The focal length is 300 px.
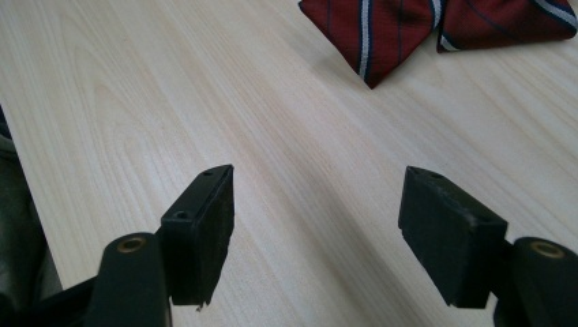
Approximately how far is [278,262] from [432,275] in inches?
3.36

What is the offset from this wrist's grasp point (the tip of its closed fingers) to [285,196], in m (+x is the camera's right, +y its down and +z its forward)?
(-0.010, 0.011, 0.047)

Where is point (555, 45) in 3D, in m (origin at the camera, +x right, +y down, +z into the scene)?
(0.142, -0.062, 0.156)

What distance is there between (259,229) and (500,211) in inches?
4.63

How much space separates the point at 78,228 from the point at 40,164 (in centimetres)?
5.8

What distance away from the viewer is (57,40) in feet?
0.737

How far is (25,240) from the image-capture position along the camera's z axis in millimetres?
248

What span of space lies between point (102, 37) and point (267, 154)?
161 mm

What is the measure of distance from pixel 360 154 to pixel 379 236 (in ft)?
0.142

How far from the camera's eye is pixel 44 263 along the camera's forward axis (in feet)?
0.833

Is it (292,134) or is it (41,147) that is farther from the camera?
(41,147)

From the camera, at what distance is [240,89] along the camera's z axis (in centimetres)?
18.3

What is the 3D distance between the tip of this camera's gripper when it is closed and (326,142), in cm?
5.6

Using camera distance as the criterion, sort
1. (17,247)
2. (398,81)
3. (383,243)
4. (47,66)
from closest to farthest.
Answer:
(383,243), (398,81), (47,66), (17,247)

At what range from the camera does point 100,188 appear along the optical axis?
18.1 cm

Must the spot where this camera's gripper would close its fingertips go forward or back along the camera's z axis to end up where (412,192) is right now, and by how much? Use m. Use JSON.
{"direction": "back", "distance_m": 0.021}

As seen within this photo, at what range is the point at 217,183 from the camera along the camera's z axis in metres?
0.087

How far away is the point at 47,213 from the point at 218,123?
122 mm

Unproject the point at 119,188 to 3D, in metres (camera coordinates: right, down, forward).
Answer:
(-0.103, 0.015, 0.179)

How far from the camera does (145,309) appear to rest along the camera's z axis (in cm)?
5.0

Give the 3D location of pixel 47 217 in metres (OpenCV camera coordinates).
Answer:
(-0.150, 0.034, 0.182)

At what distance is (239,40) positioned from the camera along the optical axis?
0.635ft

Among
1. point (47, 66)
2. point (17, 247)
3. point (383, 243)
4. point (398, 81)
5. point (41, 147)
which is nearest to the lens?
point (383, 243)

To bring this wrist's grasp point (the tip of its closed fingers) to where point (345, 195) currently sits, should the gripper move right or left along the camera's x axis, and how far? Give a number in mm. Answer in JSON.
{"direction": "right", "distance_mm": 21}

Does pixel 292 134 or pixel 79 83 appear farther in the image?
pixel 79 83

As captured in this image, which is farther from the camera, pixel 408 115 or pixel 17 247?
pixel 17 247

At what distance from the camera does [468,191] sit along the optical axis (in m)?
0.144
